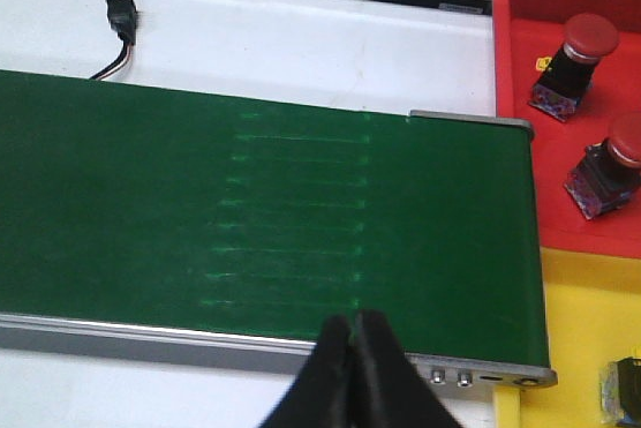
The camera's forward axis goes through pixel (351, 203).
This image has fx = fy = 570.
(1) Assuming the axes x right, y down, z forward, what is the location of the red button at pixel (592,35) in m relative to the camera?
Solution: (0.162, -0.113, 0.385)
